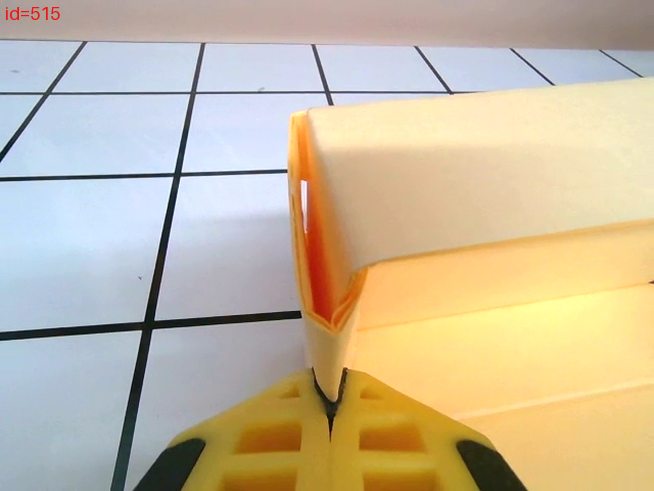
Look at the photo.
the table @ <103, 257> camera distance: 18.2 cm
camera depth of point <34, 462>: 12.3 cm
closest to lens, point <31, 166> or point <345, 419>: point <345, 419>
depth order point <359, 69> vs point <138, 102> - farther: point <359, 69>
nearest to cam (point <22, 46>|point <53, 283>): point <53, 283>
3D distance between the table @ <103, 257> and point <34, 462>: 8.6 cm
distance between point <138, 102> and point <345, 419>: 28.3 cm
